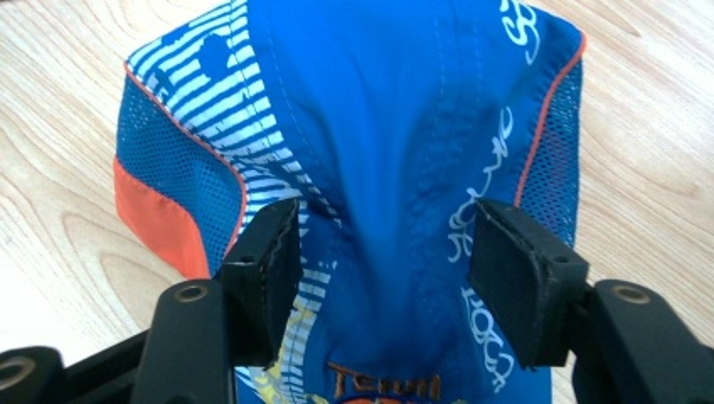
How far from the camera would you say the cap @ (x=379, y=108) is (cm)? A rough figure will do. around 10 cm
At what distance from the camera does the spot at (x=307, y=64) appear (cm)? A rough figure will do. around 9 cm
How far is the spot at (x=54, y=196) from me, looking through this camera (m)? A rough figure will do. around 0.18 m
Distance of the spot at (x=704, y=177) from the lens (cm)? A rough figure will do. around 20 cm
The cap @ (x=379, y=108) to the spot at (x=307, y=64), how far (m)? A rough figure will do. around 0.02 m
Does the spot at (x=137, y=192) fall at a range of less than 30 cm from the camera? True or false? true
